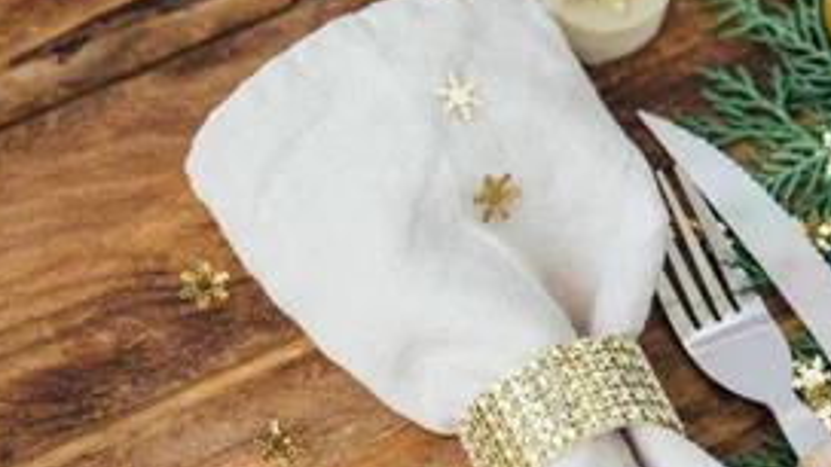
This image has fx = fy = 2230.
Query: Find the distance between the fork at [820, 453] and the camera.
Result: 59.9 cm
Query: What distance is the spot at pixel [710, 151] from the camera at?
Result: 63.4 cm
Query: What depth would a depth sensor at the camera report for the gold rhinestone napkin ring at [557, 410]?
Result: 57.5 cm
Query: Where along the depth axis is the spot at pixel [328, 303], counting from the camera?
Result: 59.6 cm
